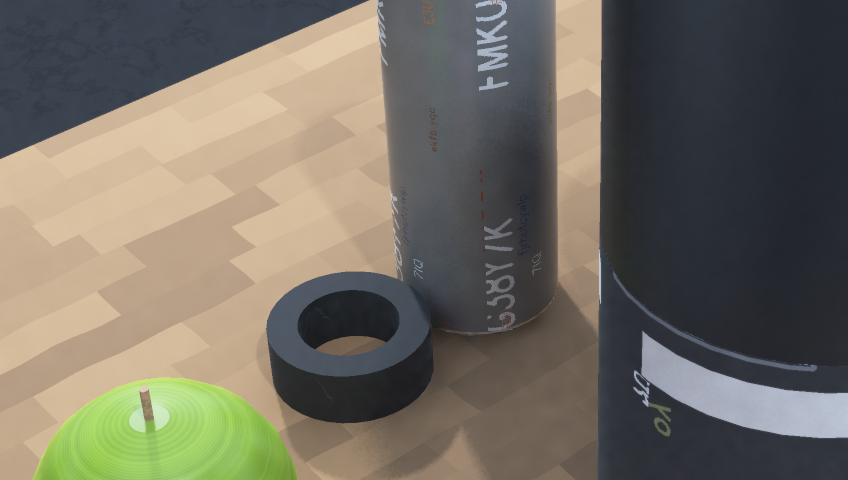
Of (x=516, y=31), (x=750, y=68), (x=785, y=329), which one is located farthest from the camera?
(x=516, y=31)

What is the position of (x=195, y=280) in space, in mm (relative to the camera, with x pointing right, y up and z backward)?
(-77, -14, -639)

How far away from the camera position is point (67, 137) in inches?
28.09

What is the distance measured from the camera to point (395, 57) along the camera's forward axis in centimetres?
55.3

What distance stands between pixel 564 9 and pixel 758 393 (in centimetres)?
42.7

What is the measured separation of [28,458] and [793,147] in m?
0.317

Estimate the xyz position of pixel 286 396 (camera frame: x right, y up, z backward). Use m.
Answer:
(-0.043, -0.048, -0.584)

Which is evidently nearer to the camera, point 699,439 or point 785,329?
point 785,329

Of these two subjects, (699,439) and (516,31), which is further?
(516,31)

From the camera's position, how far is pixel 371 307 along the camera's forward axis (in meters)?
0.603

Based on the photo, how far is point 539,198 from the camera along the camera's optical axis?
1.909 ft

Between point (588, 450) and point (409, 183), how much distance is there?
98 millimetres

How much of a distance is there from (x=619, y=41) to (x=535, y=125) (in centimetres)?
21.6

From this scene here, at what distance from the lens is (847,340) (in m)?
0.351

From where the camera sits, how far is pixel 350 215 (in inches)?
26.16

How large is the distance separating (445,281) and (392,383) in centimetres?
3.9

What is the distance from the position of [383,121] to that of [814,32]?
407mm

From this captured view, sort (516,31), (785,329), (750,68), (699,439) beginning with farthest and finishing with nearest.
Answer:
(516,31) → (699,439) → (785,329) → (750,68)

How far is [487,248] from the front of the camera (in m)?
0.582

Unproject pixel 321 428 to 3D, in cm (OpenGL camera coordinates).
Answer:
(-3.1, -5.8, -57.7)

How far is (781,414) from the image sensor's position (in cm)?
36.4

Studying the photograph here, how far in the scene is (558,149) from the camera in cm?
69.1
